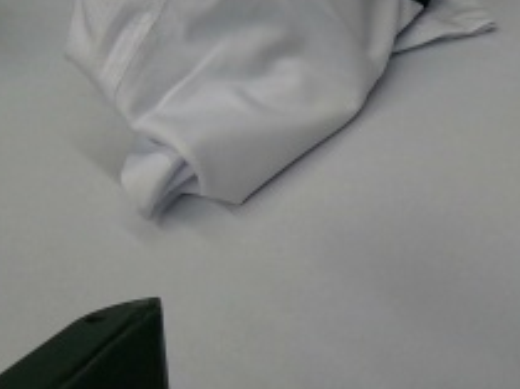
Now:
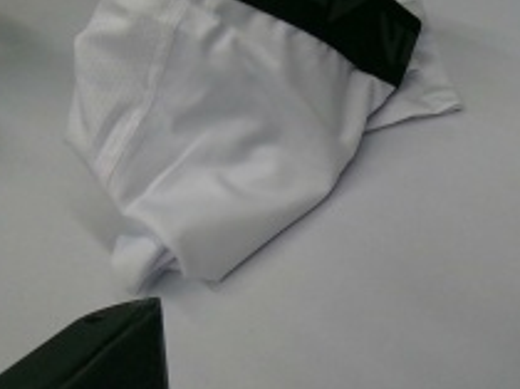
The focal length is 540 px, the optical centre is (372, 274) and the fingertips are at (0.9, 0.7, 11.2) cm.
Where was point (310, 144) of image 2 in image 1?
[337, 57]
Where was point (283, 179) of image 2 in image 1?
[308, 94]
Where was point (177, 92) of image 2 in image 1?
out of view
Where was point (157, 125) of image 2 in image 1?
[169, 31]
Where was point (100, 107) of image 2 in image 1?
[105, 10]
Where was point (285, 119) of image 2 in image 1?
[310, 26]
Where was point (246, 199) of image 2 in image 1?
[269, 113]
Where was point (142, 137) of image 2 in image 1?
[153, 45]
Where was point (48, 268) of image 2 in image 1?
[49, 199]
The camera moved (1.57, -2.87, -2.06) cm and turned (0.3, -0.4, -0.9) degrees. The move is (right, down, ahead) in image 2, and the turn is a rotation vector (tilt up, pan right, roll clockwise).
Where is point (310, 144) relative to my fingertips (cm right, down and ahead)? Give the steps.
In image 1: (337, 57)
Lens distortion: small
Without the rotation = (337, 57) rotated by (-0.3, 0.4, 0.9) degrees = (344, 60)
Parallax in y = 60 - 144 = -84 px
Pixels from centre = 60 - 274 = -214 px
Depth = (focal length * move down - pixels from centre * move ahead) / parallax = (540 * (-2.87) - (-214) * (-2.06)) / (-84) = (-1549.8 - 440.84) / (-84) = -1990.64 / (-84) = 23.7 cm
Right of the camera = (x - centre x) * depth / focal length = (310 - 372) * 23.7 / 540 = -2.7 cm
Down from the camera = (y - centre y) * depth / focal length = (144 - 274) * 23.7 / 540 = -5.7 cm
Offset = (right, down, depth) - fingertips = (-2.7, -5.7, 23.7) - (0.9, 0.7, 11.2) = (-3.6, -6.4, 12.5) cm
If I closed now, would that point be between the fingertips? no
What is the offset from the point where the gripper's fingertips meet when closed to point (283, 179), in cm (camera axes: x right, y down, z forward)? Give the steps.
In image 1: (308, 94)
Lens distortion: small
Without the rotation = (308, 94) rotated by (-0.3, 0.4, 0.9) degrees = (315, 96)
Parallax in y = 96 - 179 = -83 px
Pixels from centre = 96 - 274 = -178 px
Depth = (focal length * move down - pixels from centre * move ahead) / parallax = (540 * (-2.87) - (-178) * (-2.06)) / (-83) = (-1549.8 - 366.68) / (-83) = -1916.48 / (-83) = 23.1 cm
Right of the camera = (x - centre x) * depth / focal length = (283 - 372) * 23.1 / 540 = -3.8 cm
Down from the camera = (y - centre y) * depth / focal length = (179 - 274) * 23.1 / 540 = -4.1 cm
Offset = (right, down, depth) - fingertips = (-3.8, -4.1, 23.1) - (0.9, 0.7, 11.2) = (-4.7, -4.8, 11.9) cm
If I closed now, would that point be between the fingertips? no
